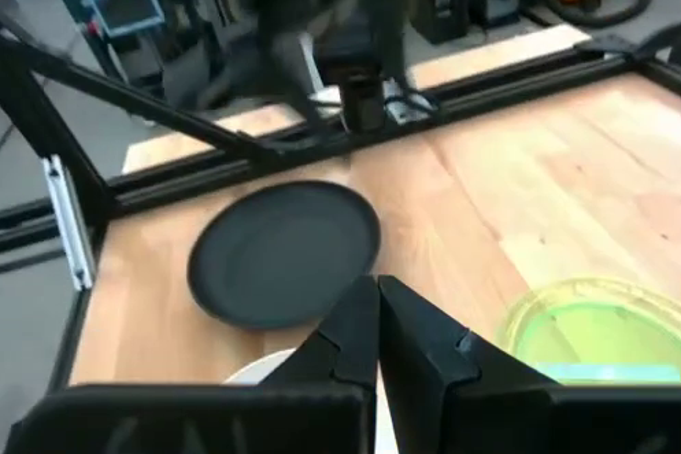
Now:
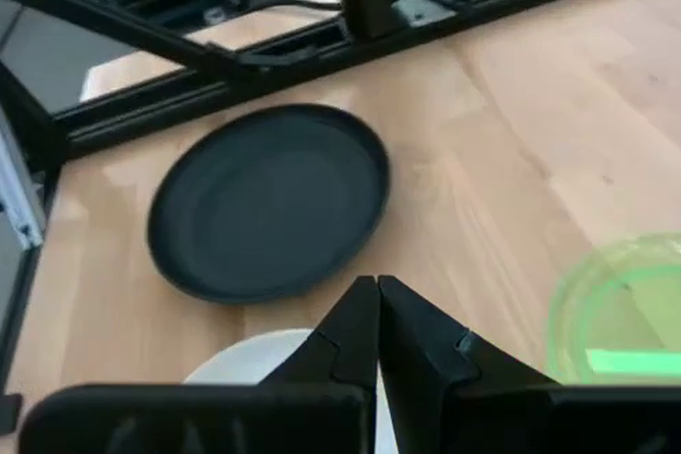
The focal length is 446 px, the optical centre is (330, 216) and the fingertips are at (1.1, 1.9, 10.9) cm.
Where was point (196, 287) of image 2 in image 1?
[227, 316]
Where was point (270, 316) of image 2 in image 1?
[285, 342]
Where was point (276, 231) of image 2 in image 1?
[290, 276]
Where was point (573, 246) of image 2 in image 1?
[516, 288]
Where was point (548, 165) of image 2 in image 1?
[500, 230]
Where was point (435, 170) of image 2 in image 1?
[414, 233]
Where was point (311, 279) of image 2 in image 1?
[317, 312]
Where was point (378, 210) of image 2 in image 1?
[370, 261]
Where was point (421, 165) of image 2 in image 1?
[404, 228]
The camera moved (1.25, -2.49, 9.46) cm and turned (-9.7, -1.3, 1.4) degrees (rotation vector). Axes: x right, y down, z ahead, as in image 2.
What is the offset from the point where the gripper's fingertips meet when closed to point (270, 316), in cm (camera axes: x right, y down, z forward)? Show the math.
In image 1: (285, 342)
Lens distortion: small
With the camera's turn undone = (285, 342) rotated by (9.7, 1.3, -1.4) degrees = (299, 264)
Parallax in y = 264 - 316 = -52 px
Pixels from centre = 264 - 216 = 48 px
Depth = (focal length · move down - pixels from centre · move ahead) / parallax = (446 · (-2.49) - 48 · 9.46) / (-52) = (-1110.54 - 454.08) / (-52) = -1564.62 / (-52) = 30.1 cm
Right of the camera = (x - centre x) · depth / focal length = (270 - 330) · 30.1 / 446 = -4.0 cm
Down from the camera = (y - centre y) · depth / focal length = (316 - 216) · 30.1 / 446 = 6.7 cm
From the fingertips = (right, down, depth) - fingertips = (-4.0, 6.7, 30.1) - (1.1, 1.9, 10.9) = (-5.1, 4.8, 19.2) cm
Between the fingers? no
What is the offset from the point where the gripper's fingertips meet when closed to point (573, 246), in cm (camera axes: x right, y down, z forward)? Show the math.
In image 1: (516, 288)
Lens distortion: small
With the camera's turn undone = (516, 288) rotated by (9.7, 1.3, -1.4) degrees = (526, 208)
Parallax in x = 526 - 573 = -47 px
Pixels from centre = 526 - 330 = 196 px
Depth = (focal length · move right - pixels from centre · move ahead) / parallax = (446 · 1.25 - 196 · 9.46) / (-47) = (557.5 - 1854.16) / (-47) = -1296.66 / (-47) = 27.6 cm
Right of the camera = (x - centre x) · depth / focal length = (573 - 330) · 27.6 / 446 = 15.0 cm
Down from the camera = (y - centre y) · depth / focal length = (246 - 216) · 27.6 / 446 = 1.9 cm
From the fingertips = (right, down, depth) - fingertips = (15.0, 1.9, 27.6) - (1.1, 1.9, 10.9) = (13.9, 0.0, 16.7) cm
Between the fingers? no
